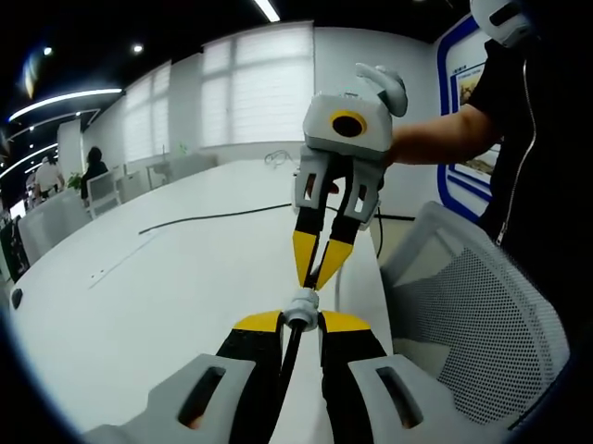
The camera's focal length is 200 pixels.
In this picture, how far from the camera is the gland at (301, 306) in mm? Leave out the unit.

117

If I'm looking through this camera, how far away is pixel (247, 246) in mm? Leave out the unit.

424

Identify the one closer to the camera: pixel (276, 75) or pixel (312, 129).

pixel (312, 129)

Find the distance between pixel (342, 306) and the camera. Answer in mm. Leave out the unit.

266

How far would I have to move to get from pixel (247, 246) to the gland at (301, 306) in a straight line in mm? Leave out the unit.

329

